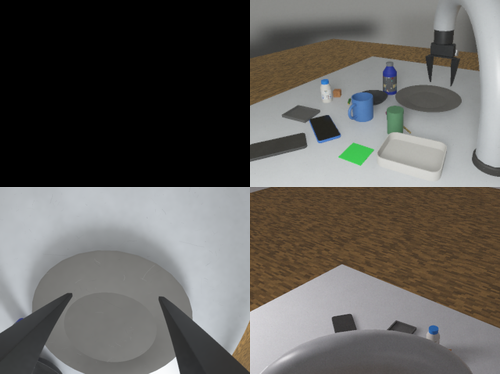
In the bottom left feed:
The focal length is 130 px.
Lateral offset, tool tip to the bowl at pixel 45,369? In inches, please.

I'd say 7.8 in left.

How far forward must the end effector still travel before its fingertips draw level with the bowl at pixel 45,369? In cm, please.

That'd be 2.9 cm.

